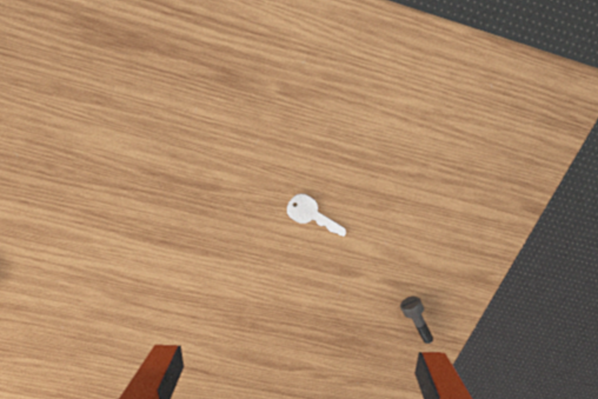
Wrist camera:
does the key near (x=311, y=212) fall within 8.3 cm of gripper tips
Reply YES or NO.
NO.

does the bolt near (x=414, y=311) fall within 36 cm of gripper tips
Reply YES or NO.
YES.

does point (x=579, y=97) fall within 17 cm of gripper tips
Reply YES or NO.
NO.

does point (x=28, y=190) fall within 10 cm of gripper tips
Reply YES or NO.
NO.

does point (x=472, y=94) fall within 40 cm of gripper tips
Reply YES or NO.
YES.

